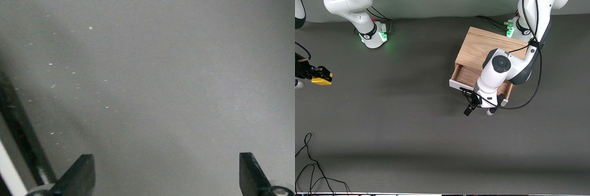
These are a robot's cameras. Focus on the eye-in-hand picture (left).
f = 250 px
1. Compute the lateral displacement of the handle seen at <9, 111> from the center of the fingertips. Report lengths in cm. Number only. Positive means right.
-12
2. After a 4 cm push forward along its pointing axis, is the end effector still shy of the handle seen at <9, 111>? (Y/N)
N
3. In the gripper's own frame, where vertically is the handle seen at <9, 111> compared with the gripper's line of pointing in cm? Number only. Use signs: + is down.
-3
